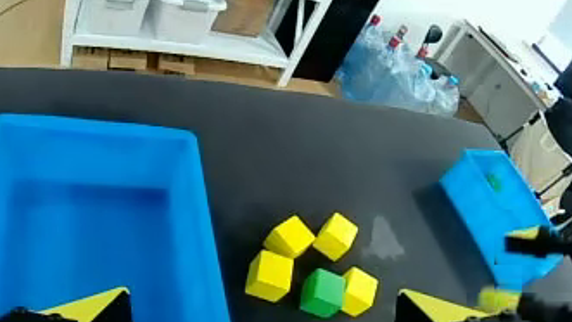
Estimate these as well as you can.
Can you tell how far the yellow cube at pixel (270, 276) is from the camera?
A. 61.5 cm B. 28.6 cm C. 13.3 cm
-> B
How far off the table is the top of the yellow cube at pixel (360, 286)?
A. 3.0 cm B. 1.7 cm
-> A
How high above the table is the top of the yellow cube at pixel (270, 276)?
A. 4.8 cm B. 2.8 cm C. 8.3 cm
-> B
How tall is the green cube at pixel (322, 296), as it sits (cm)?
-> 2.9 cm
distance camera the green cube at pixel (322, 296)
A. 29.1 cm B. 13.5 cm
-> A
